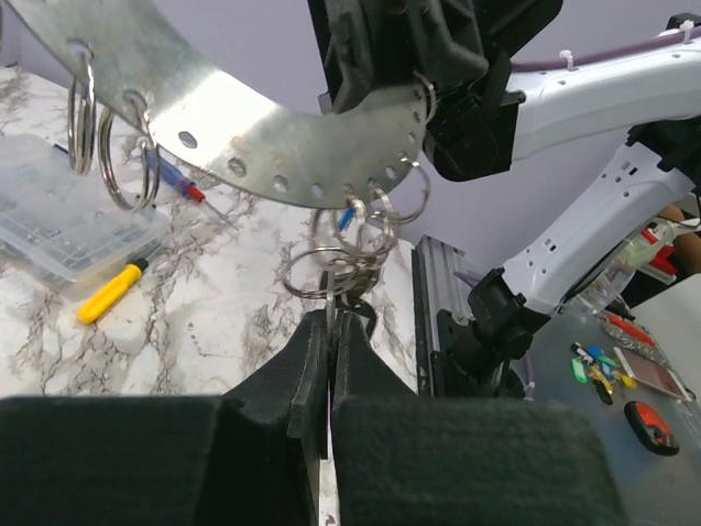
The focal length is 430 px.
(1) Which one is less deep in the scene, pixel (264, 467) or the red-handled screwdriver seen at (187, 188)?
Solution: Pixel (264, 467).
(2) How much is the distance from pixel (483, 244) to pixel (264, 467) (m)?
Solution: Approx. 0.830 metres.
(3) Less than 0.04 metres between the lens and pixel (153, 119)? Yes or no?
Solution: No.
